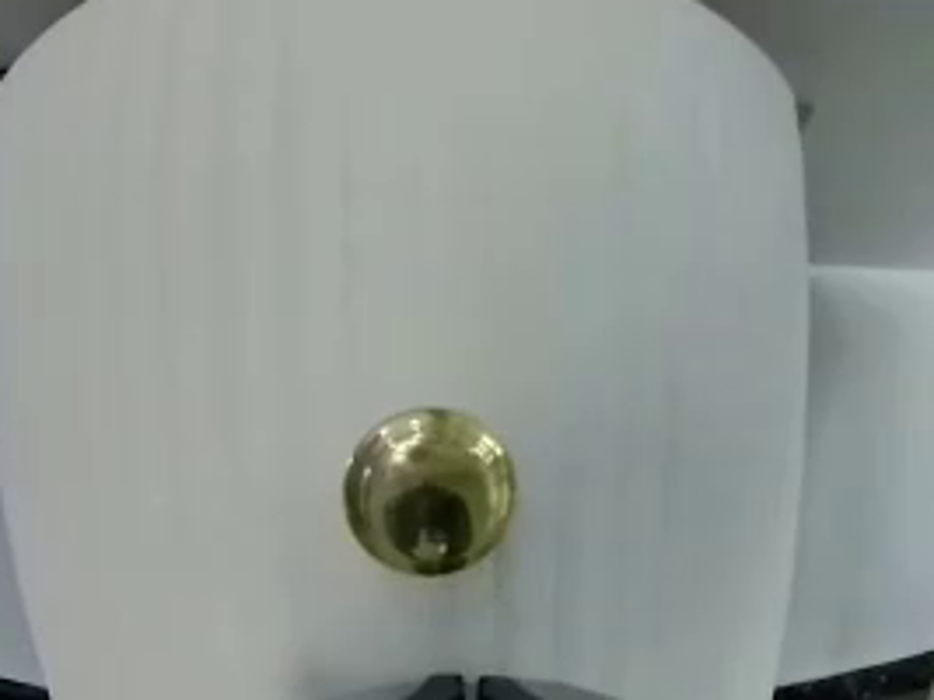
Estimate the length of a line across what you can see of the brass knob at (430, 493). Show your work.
Physical size: about 3.6 cm
Endpoints: (344, 493), (515, 493)
Size in the image = 515 - 344 = 171 px
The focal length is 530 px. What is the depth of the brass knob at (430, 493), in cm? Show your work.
Distance = focal length * physical size / size in the image = 530 * 3.6 / 171 = 11.2 cm
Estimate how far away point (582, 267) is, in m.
0.112
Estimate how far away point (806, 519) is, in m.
0.729
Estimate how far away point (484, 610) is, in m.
0.114
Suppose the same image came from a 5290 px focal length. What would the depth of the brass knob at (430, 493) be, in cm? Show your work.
Distance = focal length * physical size / size in the image = 5290 * 3.6 / 171 = 111.4 cm
